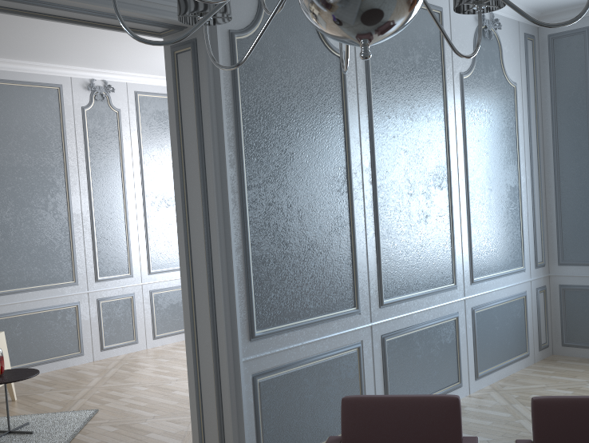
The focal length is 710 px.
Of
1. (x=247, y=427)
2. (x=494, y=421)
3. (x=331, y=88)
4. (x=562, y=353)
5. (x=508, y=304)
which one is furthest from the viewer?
(x=562, y=353)

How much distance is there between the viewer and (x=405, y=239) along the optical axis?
4.24m

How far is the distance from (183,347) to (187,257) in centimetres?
397

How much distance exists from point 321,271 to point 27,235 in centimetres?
365

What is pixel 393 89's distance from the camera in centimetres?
420

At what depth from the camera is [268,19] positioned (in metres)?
1.45

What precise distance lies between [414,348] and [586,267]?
1999mm

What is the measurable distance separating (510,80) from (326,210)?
2312mm

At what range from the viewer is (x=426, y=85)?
175 inches

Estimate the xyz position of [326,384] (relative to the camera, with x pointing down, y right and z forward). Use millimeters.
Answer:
(855, 166, 3702)

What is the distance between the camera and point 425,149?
443 centimetres

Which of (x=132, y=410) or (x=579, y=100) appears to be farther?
(x=579, y=100)

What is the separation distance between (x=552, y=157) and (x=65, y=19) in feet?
13.1

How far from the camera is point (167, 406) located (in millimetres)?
5027

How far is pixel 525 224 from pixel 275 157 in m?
2.70

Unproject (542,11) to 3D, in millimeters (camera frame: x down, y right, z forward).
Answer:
(-1638, 1936, 5463)

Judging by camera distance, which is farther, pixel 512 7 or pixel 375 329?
pixel 375 329

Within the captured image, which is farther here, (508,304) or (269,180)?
(508,304)

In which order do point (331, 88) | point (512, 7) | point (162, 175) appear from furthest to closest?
point (162, 175)
point (331, 88)
point (512, 7)

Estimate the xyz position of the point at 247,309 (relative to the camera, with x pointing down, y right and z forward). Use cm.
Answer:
(41, -22, 333)

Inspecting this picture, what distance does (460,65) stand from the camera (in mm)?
4756

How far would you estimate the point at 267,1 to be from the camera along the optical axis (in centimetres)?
348

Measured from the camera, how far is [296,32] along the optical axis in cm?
361
